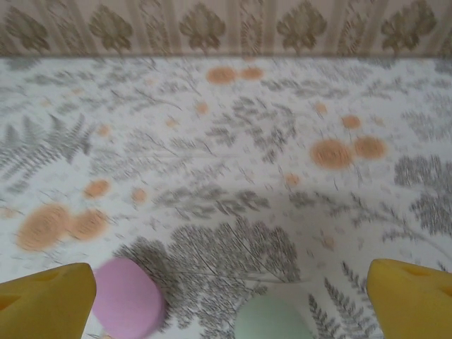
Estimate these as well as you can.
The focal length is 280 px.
Forward distance along the approach axis, fingertips to the pink case at (x=128, y=297) (centimeters)? A rough figure will do.
=> Approx. 6 cm
Do I correct left or right to get aligned with the mint-teal case at (x=273, y=318)?
=> Right
how far in front of the tool tip is the mint-teal case at (x=273, y=318), along the approach
In centimeters, please. A rough figure will do.
=> Approx. 5 cm
In the image seen by the wrist camera, must the arm shift upward or downward to aim at the mint-teal case at (x=273, y=318)?
=> Down
What left-right shift would put the TCP in line with the pink case at (x=128, y=297) (centimeters)? A rough figure will do.
=> Left by 7 cm
In the eye-in-hand camera, how far vertically is the pink case at (x=128, y=297) from the gripper's approach line (centimeters)? A rough figure will do.
=> Down by 9 cm
